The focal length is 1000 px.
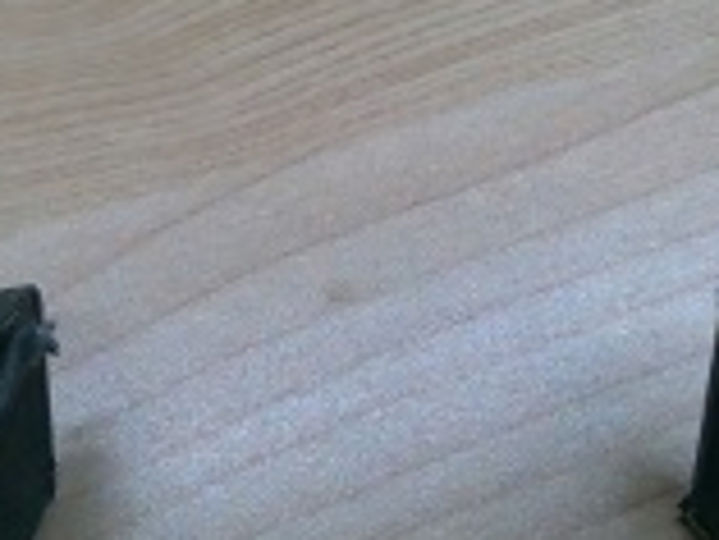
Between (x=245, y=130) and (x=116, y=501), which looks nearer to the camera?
(x=116, y=501)

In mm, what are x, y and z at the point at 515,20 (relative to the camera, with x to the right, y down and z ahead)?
(22, -35, 145)

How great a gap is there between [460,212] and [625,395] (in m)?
0.030

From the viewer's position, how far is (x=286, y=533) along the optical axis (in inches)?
4.20

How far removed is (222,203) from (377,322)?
0.082 ft

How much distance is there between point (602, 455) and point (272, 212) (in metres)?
0.049

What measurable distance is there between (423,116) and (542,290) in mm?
29

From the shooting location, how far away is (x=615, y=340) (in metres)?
0.122

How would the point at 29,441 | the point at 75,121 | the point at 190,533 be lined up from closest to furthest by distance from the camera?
1. the point at 29,441
2. the point at 190,533
3. the point at 75,121

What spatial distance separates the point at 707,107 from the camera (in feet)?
0.461

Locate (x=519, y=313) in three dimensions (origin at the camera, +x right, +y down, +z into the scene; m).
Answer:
(0.019, 0.005, 0.123)

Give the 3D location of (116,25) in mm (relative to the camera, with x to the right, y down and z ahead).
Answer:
(-34, -34, 138)

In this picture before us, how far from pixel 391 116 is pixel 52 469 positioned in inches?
2.51

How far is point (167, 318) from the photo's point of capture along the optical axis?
0.384 ft

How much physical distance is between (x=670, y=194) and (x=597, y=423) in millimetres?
34

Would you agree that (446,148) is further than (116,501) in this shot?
Yes

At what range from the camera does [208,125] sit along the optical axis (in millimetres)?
131

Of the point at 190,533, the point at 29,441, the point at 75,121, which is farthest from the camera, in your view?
the point at 75,121

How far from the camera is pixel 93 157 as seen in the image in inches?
5.00

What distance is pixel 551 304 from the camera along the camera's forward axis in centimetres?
12.4

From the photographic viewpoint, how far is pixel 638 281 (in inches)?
4.98

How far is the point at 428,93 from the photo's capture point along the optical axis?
0.137m
